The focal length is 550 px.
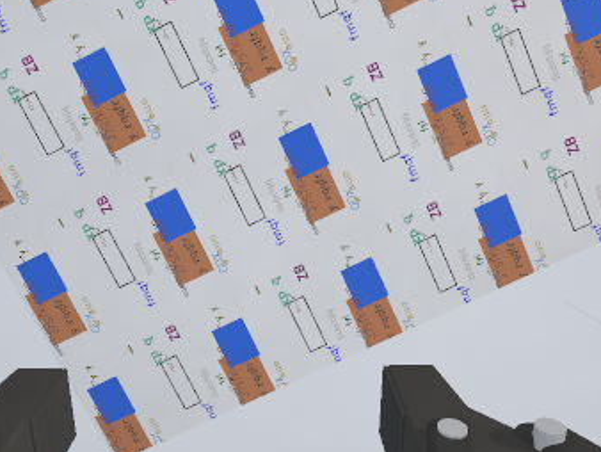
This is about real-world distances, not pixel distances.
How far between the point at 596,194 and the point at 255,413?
0.520ft

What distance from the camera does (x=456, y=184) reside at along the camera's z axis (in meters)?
0.213

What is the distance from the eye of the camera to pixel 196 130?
8.08 inches

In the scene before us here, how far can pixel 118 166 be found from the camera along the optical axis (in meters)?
0.205

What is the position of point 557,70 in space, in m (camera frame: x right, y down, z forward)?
(0.094, -0.057, 0.210)

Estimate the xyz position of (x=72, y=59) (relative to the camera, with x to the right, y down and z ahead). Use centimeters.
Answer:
(-8.3, -6.0, 20.0)

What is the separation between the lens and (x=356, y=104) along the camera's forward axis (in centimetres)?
20.8

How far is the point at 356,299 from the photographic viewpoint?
0.708 ft

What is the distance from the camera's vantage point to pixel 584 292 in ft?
0.724

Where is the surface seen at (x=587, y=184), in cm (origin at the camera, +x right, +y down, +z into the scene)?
(10.9, -1.6, 21.6)

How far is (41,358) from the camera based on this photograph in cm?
21.2

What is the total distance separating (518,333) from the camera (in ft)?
0.726

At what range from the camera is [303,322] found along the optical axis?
216mm
